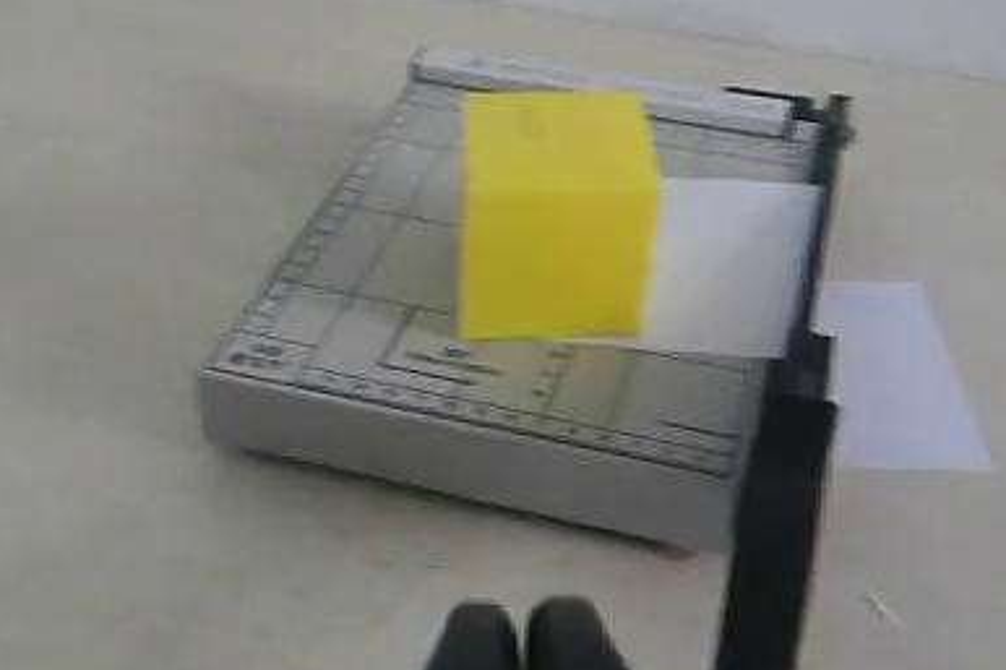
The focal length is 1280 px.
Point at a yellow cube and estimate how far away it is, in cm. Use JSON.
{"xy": [559, 162], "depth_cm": 40.4}
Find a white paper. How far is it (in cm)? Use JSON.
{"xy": [905, 410], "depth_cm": 46.7}
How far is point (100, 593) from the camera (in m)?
0.391
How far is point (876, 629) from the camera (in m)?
0.389
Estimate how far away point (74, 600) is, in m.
0.388
